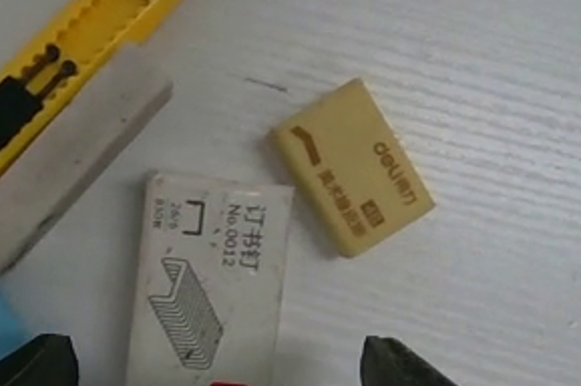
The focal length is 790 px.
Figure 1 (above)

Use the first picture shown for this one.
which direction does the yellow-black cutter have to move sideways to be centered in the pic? Right
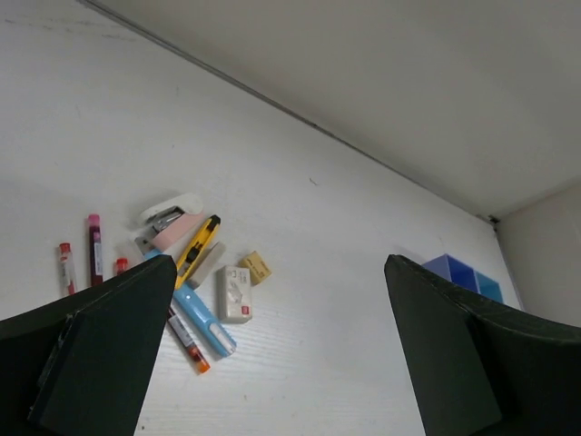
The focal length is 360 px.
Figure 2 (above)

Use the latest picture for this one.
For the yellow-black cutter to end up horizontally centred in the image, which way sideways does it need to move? Right
